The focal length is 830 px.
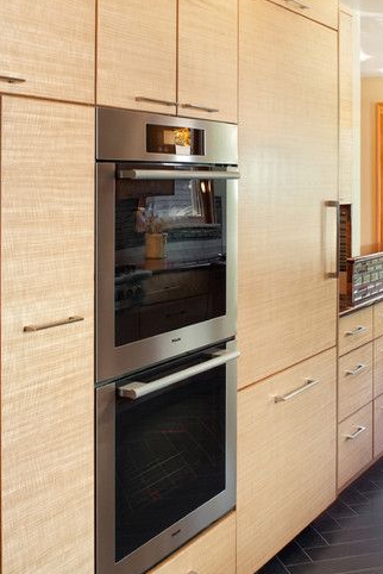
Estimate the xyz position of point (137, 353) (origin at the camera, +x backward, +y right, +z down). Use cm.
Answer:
(-228, -15, 18)

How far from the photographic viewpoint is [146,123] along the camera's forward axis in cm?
229

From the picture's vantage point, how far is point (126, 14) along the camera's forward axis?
87.7 inches

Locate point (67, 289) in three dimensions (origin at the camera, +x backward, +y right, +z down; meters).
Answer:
(-2.03, -0.30, 0.01)

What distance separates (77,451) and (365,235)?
262 inches

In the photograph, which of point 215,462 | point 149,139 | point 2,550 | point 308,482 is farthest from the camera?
point 308,482

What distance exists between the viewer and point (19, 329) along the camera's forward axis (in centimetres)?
190

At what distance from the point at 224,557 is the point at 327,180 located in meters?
1.62

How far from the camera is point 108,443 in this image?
7.21 ft

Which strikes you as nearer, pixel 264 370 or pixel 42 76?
pixel 42 76

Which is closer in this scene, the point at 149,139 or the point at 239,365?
the point at 149,139

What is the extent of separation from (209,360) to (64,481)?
0.71 metres

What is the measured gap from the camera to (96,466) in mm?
2163

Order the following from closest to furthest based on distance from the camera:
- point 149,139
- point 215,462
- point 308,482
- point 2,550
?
point 2,550
point 149,139
point 215,462
point 308,482

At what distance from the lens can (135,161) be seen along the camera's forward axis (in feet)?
7.33

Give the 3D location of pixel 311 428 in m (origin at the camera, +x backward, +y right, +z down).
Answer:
(-3.44, 0.50, 0.59)

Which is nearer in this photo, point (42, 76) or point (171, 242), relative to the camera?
point (42, 76)

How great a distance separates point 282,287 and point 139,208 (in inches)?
40.2

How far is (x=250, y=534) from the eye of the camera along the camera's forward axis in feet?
9.77

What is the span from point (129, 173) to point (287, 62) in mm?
1245

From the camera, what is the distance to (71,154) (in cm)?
203

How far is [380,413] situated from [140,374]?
7.81 ft

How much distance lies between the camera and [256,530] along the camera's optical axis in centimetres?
302
